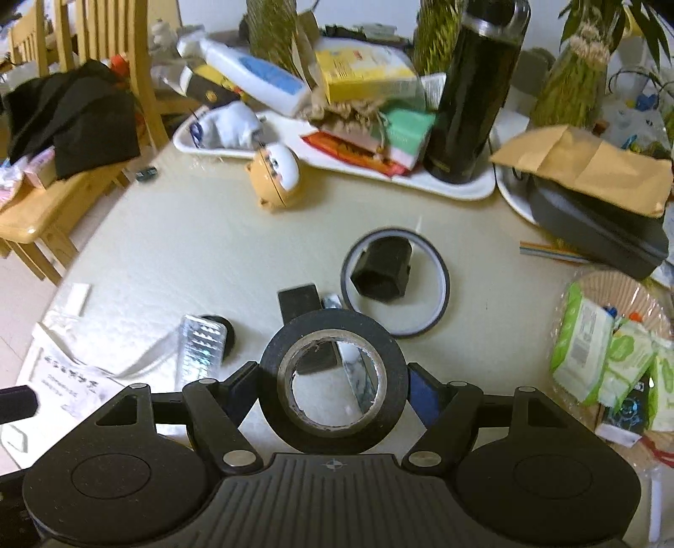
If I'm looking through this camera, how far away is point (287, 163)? about 28.6 cm
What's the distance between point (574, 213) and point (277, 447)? about 34.0 cm
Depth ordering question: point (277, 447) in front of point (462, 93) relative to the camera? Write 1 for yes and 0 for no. 1
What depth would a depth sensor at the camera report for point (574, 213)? about 24.0 cm
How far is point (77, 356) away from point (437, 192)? about 40.6 cm
